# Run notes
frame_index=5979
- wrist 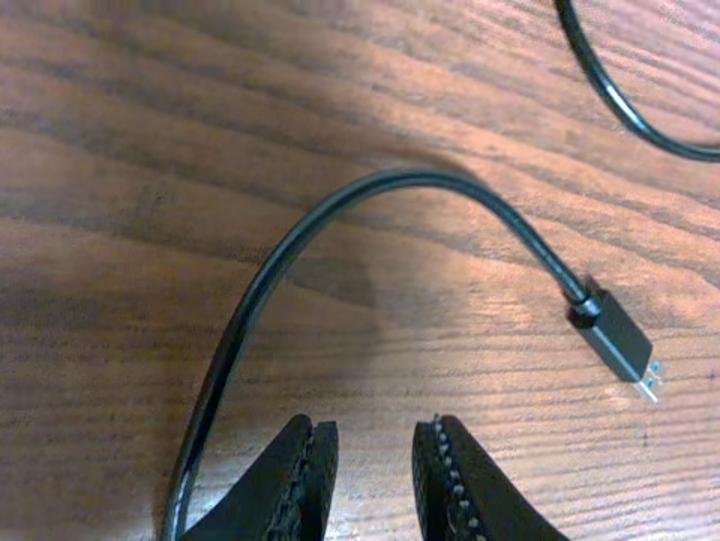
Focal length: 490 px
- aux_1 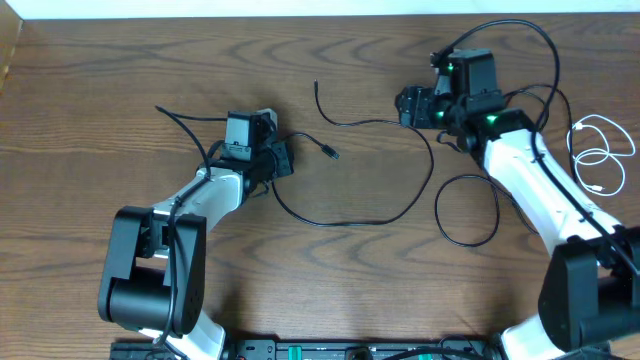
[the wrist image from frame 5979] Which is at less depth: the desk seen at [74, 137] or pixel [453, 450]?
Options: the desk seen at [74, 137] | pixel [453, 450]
pixel [453, 450]
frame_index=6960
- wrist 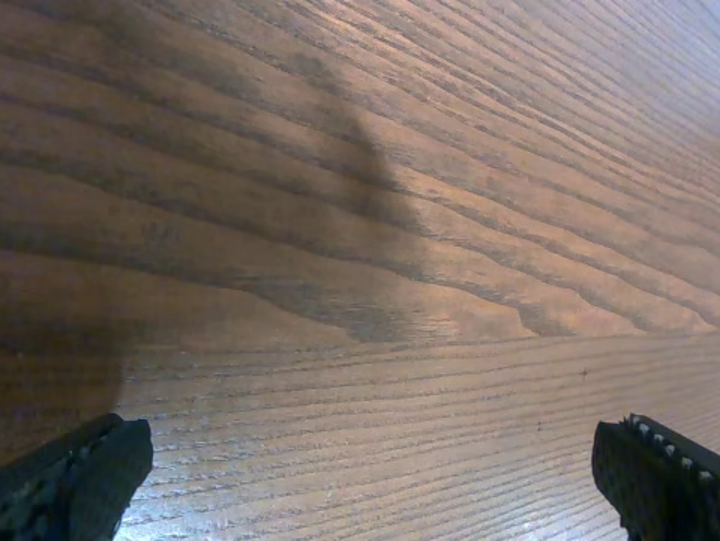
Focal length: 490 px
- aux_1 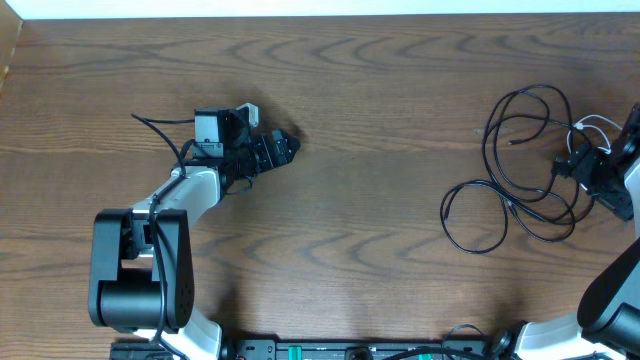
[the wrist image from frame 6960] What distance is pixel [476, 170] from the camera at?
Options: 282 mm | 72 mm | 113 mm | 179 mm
179 mm
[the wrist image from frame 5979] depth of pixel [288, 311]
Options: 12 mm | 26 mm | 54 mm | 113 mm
113 mm
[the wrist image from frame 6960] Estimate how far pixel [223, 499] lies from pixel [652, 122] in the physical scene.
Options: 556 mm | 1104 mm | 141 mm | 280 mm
280 mm
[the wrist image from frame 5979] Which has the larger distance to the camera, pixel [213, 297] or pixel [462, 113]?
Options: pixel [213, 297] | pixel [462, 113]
pixel [462, 113]
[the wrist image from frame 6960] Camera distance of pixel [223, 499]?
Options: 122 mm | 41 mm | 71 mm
122 mm
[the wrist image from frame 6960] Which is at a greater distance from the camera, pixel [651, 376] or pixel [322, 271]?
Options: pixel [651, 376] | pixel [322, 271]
pixel [651, 376]
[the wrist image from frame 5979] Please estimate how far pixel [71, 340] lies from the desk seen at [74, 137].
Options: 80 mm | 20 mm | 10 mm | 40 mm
40 mm
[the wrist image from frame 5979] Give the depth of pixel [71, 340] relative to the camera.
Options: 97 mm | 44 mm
97 mm
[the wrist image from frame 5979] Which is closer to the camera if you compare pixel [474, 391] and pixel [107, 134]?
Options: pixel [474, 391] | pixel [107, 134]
pixel [107, 134]
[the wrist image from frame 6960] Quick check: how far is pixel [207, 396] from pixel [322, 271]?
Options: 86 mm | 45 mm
45 mm
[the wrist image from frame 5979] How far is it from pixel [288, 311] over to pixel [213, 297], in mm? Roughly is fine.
17 mm.
